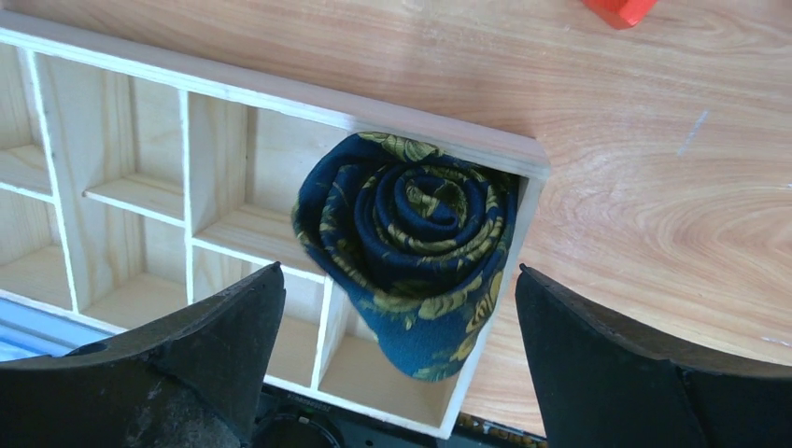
the fabric how wide
Answer: 86 mm
Which object, the fabric or the wooden box, has more distance to the camera?
Answer: the wooden box
